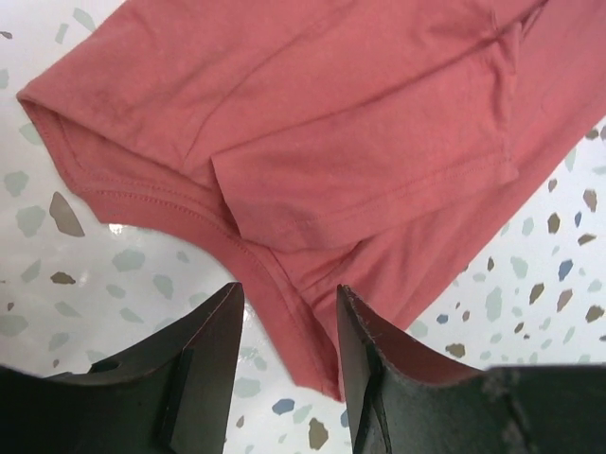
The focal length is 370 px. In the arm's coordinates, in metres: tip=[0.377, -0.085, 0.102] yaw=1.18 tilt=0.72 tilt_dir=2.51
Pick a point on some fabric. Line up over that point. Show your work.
Fabric: pixel (325, 142)
Where the gripper would land: (266, 249)
Offset right in the picture ≈ 0.034 m
Offset up in the picture ≈ 0.066 m
Picture right, in the arm's axes = (cos(yaw), sin(yaw)) = (cos(1.18), sin(1.18)) = (0.381, 0.925)
Picture up, in the arm's axes = (-sin(yaw), cos(yaw)) = (-0.925, 0.381)
Move = offset right · picture right + offset up · picture up = 0.034 · (0.381, 0.925) + 0.066 · (-0.925, 0.381) = (-0.048, 0.057) m
Target = tip + move = (0.377, -0.085) + (-0.048, 0.057) = (0.329, -0.028) m
Length of the move = √((-0.048)² + 0.057²) = 0.075 m
Lined up before the move (within 0.02 m)? 0.075 ≥ 0.02, so no
